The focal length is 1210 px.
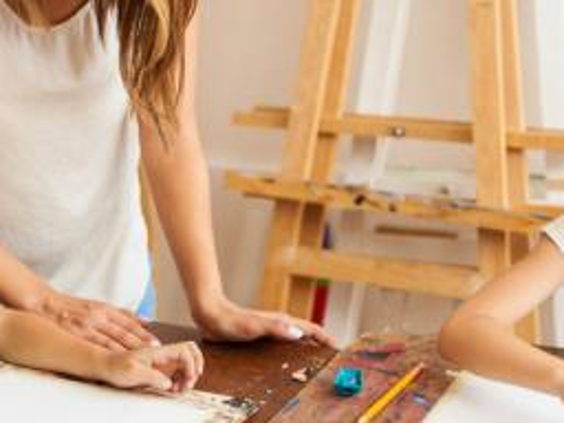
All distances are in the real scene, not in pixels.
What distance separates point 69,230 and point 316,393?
1.55 ft

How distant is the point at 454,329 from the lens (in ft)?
4.23

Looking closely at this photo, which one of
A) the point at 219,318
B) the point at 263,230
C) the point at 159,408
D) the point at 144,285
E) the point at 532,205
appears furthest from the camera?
the point at 263,230

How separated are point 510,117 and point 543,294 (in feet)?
2.94

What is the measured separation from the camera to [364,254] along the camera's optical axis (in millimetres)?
2520

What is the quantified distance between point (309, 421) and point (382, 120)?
4.28ft

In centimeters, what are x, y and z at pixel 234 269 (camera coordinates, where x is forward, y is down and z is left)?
(276, 13, 11)

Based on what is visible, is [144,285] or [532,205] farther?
[532,205]

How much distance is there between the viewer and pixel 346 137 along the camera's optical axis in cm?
261

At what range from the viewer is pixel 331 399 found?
1169 mm

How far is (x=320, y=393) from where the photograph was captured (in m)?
1.18

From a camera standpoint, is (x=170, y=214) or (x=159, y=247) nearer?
(x=170, y=214)

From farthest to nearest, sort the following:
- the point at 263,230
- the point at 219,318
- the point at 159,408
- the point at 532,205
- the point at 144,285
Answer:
the point at 263,230 > the point at 532,205 > the point at 144,285 > the point at 219,318 > the point at 159,408

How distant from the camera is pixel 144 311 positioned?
1646 millimetres

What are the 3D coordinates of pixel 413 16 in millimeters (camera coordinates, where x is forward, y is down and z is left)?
(2516, -403, -270)

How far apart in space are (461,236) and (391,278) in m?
0.28

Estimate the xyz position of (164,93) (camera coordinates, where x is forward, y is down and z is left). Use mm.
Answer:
(1467, -144, 144)

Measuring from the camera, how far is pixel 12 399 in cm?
116

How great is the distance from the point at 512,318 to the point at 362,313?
134 cm

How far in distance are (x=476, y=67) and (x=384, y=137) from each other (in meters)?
0.26

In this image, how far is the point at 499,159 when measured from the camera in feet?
7.35

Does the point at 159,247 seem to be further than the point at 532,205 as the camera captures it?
Yes

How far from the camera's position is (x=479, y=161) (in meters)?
2.25
